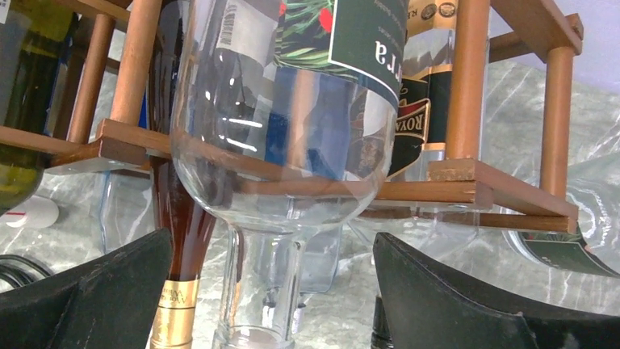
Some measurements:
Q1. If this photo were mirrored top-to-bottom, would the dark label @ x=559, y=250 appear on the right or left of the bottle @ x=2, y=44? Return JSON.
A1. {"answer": "right"}

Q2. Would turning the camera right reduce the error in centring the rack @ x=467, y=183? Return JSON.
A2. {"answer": "yes"}

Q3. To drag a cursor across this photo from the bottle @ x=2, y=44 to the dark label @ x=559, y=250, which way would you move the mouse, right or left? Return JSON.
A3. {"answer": "right"}

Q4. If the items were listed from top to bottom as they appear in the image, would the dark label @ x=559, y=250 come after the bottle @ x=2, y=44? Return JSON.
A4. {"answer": "yes"}

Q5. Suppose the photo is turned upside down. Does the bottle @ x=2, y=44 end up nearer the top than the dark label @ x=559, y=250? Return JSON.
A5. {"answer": "no"}

